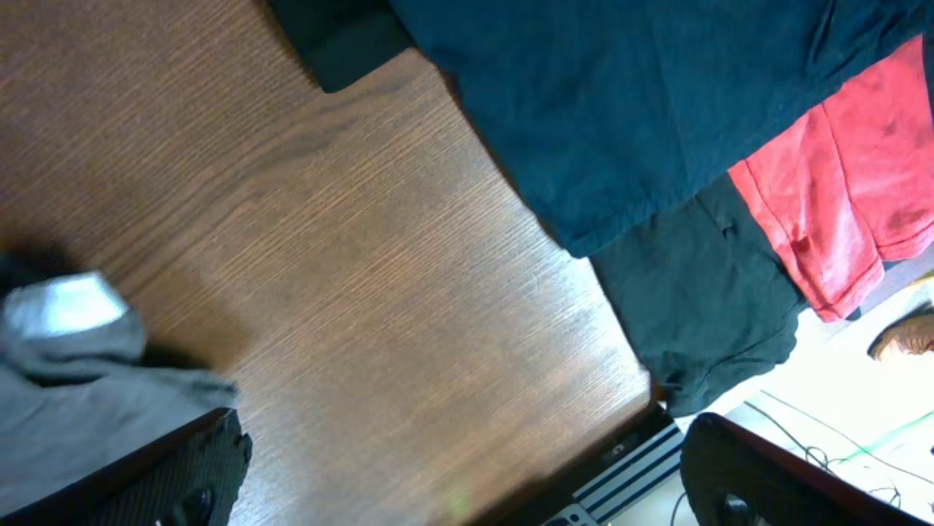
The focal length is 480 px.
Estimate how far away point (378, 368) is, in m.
0.316
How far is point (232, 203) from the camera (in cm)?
25.5
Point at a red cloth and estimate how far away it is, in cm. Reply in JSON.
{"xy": [835, 183], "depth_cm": 31.5}
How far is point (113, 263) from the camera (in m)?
0.253
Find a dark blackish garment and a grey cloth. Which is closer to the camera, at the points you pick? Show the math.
Dark blackish garment: at (708, 304), depth ≈ 34.2 cm
Grey cloth: at (89, 406), depth ≈ 25.5 cm
Compare the depths: 25.5 < 34.2
Closer: grey cloth
